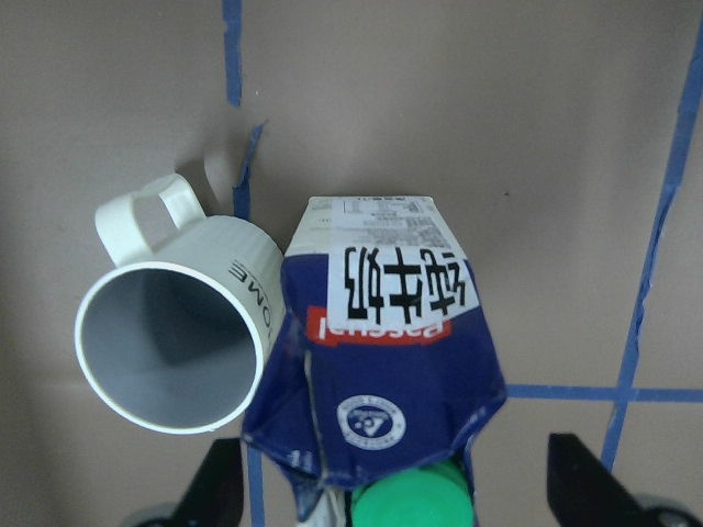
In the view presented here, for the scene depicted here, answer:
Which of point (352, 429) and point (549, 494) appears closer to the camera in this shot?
point (352, 429)

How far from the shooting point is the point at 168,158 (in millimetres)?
290

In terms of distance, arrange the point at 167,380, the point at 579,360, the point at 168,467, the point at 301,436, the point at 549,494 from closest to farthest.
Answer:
1. the point at 301,436
2. the point at 549,494
3. the point at 167,380
4. the point at 579,360
5. the point at 168,467

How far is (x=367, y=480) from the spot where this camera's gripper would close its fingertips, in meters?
0.04

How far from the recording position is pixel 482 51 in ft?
0.87

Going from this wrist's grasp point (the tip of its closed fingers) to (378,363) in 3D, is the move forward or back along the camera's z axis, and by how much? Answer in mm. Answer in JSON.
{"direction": "back", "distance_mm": 21}

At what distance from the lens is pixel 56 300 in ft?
1.05

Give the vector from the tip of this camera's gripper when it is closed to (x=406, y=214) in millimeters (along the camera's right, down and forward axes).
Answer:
(14, -81, 83)

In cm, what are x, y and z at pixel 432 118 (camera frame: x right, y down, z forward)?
(4.3, -7.9, 27.8)

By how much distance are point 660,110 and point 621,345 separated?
14.2 centimetres

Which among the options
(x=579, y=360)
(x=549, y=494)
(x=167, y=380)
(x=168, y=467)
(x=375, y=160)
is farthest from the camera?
(x=168, y=467)

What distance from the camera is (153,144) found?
28.7cm

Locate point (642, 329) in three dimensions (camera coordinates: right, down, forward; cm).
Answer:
(17.9, 4.1, 31.7)

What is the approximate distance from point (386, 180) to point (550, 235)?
0.334ft

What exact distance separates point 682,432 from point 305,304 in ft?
1.03

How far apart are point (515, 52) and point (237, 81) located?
0.15m

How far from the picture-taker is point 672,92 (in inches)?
10.65

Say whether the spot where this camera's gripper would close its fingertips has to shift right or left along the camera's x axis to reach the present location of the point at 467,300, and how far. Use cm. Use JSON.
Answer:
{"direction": "right", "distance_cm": 2.5}

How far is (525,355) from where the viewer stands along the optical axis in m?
0.33

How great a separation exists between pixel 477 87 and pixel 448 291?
15.2 cm

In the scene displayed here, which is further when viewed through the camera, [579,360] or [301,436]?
[579,360]

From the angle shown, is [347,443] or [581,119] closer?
[347,443]

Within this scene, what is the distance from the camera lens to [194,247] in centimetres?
23.5

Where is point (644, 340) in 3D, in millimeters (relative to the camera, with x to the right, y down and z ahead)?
(182, 49, 319)

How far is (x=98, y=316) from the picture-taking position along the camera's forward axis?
22.7 cm

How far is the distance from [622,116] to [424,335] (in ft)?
0.67

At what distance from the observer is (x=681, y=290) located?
308mm
